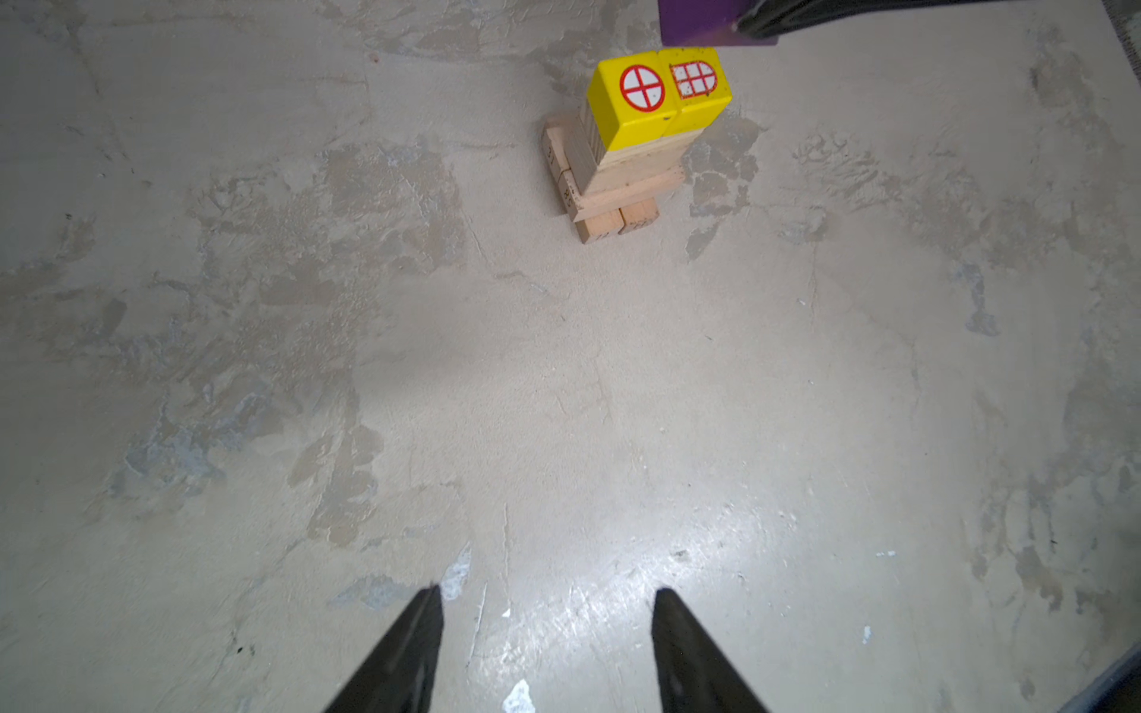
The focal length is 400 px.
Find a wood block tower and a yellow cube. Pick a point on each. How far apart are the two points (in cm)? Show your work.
Wood block tower: pixel (615, 147), depth ~ 18.5 cm
Yellow cube: pixel (695, 80), depth ~ 17.8 cm
Offset across the image ~ 4.3 cm
Depth offset = 18.5 - 17.8 = 0.7 cm
Total distance = sqrt(offset across the image**2 + depth offset**2) = sqrt(4.3**2 + 0.7**2) = 4.4 cm
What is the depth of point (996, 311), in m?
0.32
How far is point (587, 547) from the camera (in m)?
0.23
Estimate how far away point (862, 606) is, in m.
0.26
